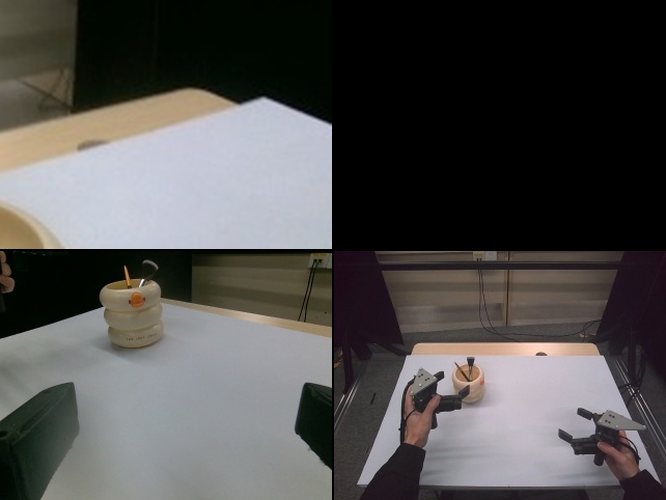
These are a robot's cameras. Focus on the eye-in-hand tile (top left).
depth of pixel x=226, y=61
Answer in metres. 1.442 m.
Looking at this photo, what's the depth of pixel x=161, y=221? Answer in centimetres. 40.8 cm.
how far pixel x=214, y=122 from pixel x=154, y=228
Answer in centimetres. 23.2 cm.
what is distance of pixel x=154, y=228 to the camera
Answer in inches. 15.6 in.
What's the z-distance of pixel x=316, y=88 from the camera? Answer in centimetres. 125.9 cm.
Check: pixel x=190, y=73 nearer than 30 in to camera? No.
